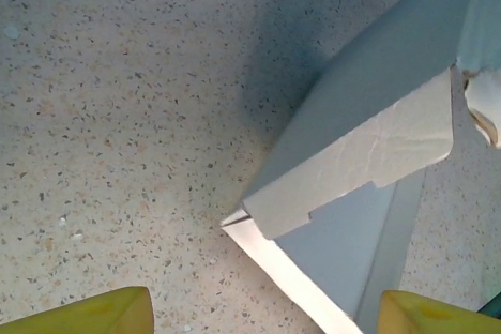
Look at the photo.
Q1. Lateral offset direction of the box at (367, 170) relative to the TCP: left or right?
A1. right

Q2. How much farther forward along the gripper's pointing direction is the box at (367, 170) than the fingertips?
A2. 3.6 in

